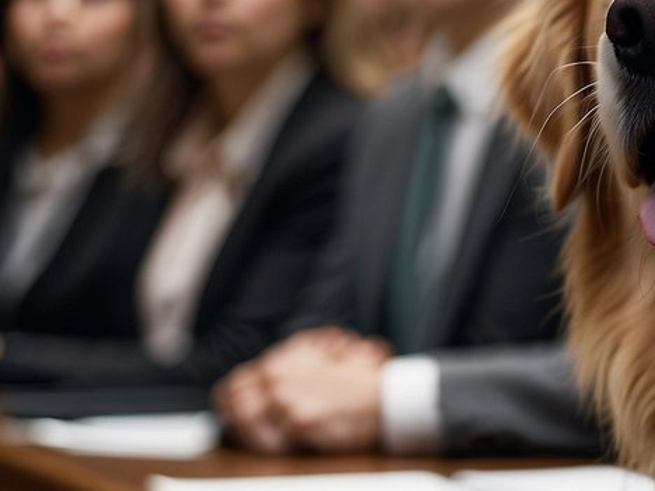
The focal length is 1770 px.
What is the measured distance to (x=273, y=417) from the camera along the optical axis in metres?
2.24

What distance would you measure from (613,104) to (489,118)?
125cm

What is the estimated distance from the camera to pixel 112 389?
9.44 ft

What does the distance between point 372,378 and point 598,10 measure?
0.82 m

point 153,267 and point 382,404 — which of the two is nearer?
point 382,404

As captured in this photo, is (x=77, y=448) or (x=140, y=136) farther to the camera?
(x=140, y=136)

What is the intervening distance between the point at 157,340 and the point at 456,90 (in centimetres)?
86

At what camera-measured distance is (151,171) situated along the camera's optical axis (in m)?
3.23

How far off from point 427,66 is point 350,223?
28 centimetres

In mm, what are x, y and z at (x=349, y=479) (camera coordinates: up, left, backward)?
(-261, -25, -1999)

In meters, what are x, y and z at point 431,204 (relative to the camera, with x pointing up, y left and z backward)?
(0.06, -0.15, -2.60)

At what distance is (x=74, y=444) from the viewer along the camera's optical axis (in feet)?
7.58

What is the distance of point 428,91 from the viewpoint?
2.64m

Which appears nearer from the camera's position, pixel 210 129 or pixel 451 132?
pixel 451 132

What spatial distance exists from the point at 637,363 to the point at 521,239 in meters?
0.86

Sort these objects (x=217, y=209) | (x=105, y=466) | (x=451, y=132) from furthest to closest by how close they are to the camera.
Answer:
1. (x=217, y=209)
2. (x=451, y=132)
3. (x=105, y=466)

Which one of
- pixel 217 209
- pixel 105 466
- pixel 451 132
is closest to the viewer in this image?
pixel 105 466

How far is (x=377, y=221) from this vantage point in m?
2.62

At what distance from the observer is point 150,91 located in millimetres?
3248

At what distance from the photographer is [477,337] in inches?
94.3

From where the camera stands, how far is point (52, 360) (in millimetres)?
2960

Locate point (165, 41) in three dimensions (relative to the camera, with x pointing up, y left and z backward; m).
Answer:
(0.37, 0.29, -3.24)

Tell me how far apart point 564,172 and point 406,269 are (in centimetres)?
112
